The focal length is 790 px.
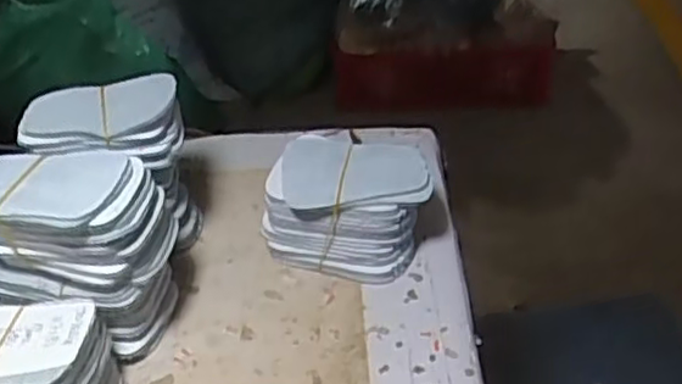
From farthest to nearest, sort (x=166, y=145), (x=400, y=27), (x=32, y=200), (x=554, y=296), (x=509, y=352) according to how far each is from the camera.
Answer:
(x=400, y=27) > (x=554, y=296) > (x=509, y=352) > (x=166, y=145) > (x=32, y=200)

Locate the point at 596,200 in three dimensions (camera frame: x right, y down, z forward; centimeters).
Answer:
(58.4, 2.0, 180.9)

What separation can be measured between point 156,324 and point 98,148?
117mm

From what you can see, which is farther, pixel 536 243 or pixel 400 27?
pixel 400 27

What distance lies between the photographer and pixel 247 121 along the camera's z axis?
2.337 meters

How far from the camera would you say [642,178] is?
1.923 meters

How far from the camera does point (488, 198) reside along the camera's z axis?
174.6cm

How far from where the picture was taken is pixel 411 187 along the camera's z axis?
1.694 ft

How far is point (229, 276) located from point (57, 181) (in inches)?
5.60

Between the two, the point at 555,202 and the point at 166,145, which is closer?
the point at 166,145

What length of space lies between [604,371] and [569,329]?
6.1 cm

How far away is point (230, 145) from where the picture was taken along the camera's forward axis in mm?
659

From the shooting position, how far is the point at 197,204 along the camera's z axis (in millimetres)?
604

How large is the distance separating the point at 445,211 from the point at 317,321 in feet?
0.446

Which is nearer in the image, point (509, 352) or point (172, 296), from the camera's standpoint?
point (172, 296)

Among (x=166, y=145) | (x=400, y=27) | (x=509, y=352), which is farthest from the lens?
(x=400, y=27)

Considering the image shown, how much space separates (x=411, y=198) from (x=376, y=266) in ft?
0.173

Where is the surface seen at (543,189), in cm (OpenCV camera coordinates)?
(46.2, -0.5, 180.1)

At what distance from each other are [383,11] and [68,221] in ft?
5.221

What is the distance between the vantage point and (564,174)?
73.10 inches

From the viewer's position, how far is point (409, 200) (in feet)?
1.688

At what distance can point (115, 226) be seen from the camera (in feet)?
1.436

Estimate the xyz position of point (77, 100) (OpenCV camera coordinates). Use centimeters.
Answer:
(-17.4, -6.0, 52.4)
